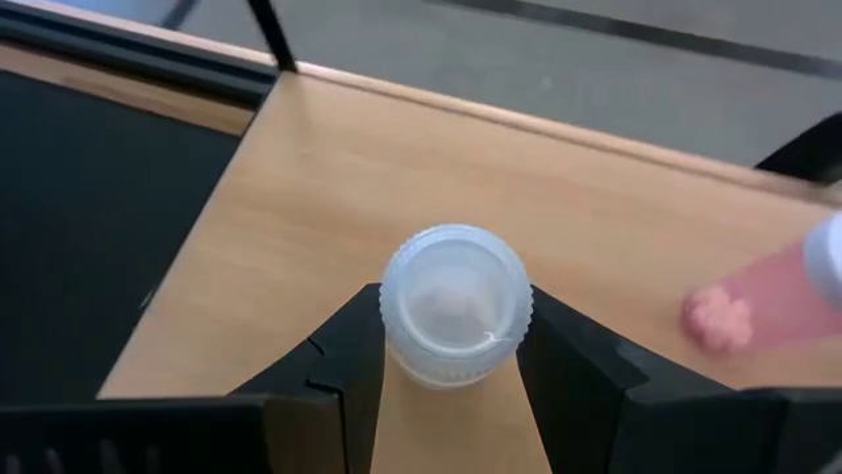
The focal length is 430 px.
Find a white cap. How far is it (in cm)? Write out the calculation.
Position in the image: (454, 290)
Opposite edges: (431, 228), (481, 378)
Span in pixels = √((481 - 431)² + (378 - 228)²) = 158 px
Actual span ≈ 3.2 cm
Depth = focal length · actual span / span in pixels = 430 · 3.2 / 158 = 8.7 cm
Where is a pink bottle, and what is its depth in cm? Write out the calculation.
Position in the image: (772, 304)
Opposite edges: (757, 261), (801, 339)
Span in pixels = √((801 - 757)² + (339 - 261)²) = 90 px
Actual span ≈ 2.2 cm
Depth = focal length · actual span / span in pixels = 430 · 2.2 / 90 = 10.5 cm
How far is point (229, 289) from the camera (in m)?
0.15
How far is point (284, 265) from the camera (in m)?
0.15
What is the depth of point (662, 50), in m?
1.33
